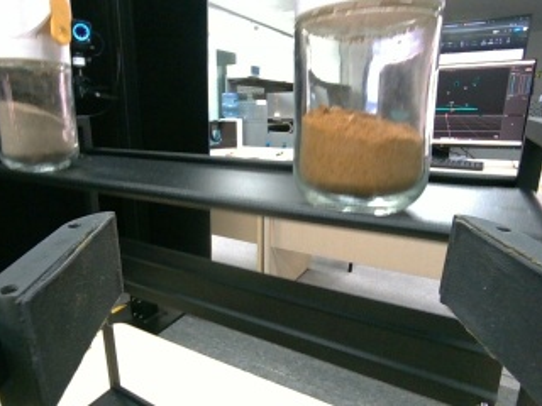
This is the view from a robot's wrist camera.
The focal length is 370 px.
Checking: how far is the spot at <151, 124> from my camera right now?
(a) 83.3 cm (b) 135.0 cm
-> (b)
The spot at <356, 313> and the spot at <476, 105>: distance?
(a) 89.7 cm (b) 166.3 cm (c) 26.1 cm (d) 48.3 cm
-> (b)
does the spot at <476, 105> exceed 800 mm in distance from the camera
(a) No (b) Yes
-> (b)
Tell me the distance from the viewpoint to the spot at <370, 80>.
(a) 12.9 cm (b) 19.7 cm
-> (a)
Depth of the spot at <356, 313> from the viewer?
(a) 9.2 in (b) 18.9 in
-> (a)
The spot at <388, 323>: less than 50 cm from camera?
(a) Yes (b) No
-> (a)
